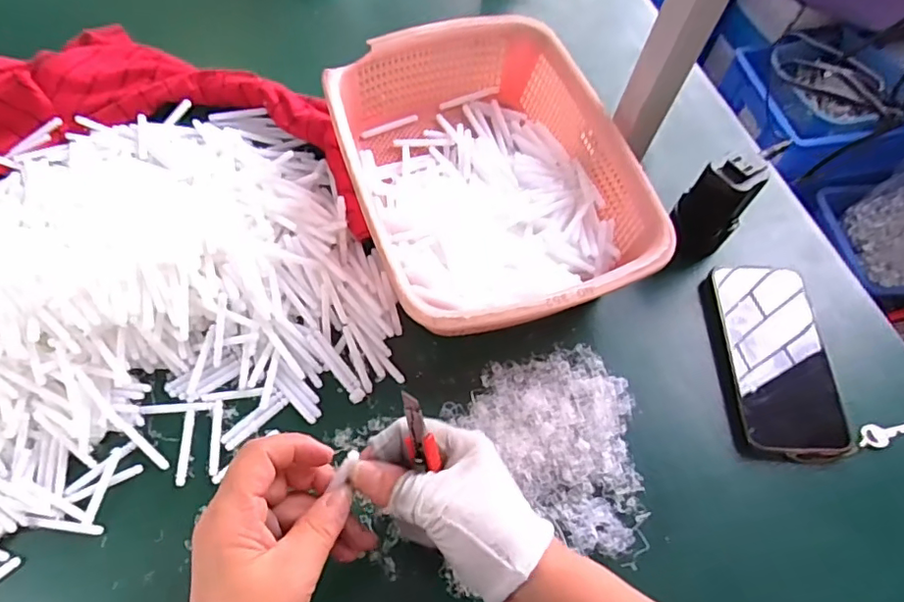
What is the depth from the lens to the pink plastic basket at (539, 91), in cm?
47.2
